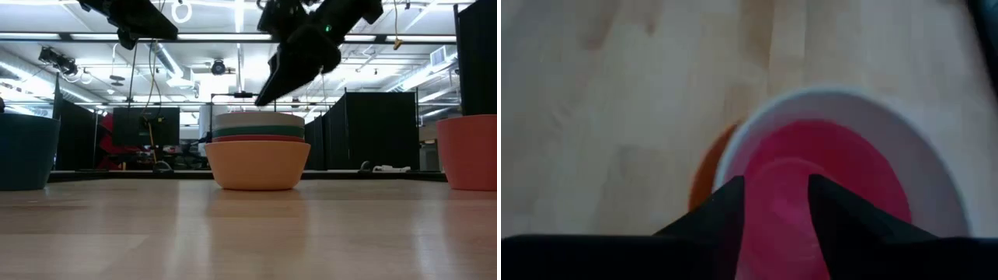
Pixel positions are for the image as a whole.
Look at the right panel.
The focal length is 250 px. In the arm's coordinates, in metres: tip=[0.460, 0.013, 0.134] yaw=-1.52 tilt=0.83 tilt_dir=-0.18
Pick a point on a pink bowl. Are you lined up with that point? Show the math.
Pink bowl: pixel (827, 167)
Spot straight below the gripper: (728, 223)
Error right in the image ~ 0.067 m
Error up in the image ~ 0.038 m
Image right, in the arm's axes = (cos(yaw), sin(yaw)) = (cos(-1.52), sin(-1.52)) = (0.051, -0.999)
Image up, in the arm's axes = (-sin(yaw), cos(yaw)) = (0.999, 0.051)
Move = error right * image right + error up * image up = 0.067 * (0.051, -0.999) + 0.038 * (0.999, 0.051) = (0.041, -0.065) m
New position = tip + move = (0.460, 0.013) + (0.041, -0.065) = (0.501, -0.052) m
Length of the move = sqrt(0.041**2 + (-0.065)**2) = 0.077 m
Lined up (within 0.02 m)? 0.077 >= 0.02, so no
